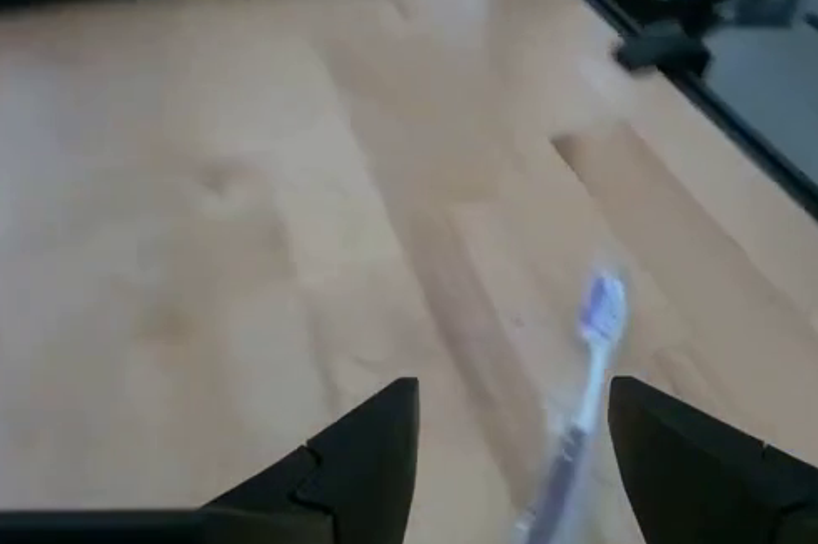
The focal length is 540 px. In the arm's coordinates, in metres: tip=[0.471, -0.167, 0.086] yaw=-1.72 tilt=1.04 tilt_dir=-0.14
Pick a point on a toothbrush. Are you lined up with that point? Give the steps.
Toothbrush: at (563, 481)
Spot straight below the gripper: (495, 523)
Error right in the image ≈ 0.023 m
Error up in the image ≈ 0.014 m
Image right, in the arm's axes = (cos(yaw), sin(yaw)) = (cos(-1.72), sin(-1.72)) = (-0.149, -0.989)
Image up, in the arm's axes = (-sin(yaw), cos(yaw)) = (0.989, -0.149)
Move = error right * image right + error up * image up = 0.023 * (-0.149, -0.989) + 0.014 * (0.989, -0.149) = (0.010, -0.025) m
New position = tip + move = (0.471, -0.167) + (0.010, -0.025) = (0.481, -0.192) m
Length of the move = sqrt(0.010^2 + (-0.025)^2) = 0.027 m
Lined up (within 0.02 m)? 0.027 >= 0.02, so no
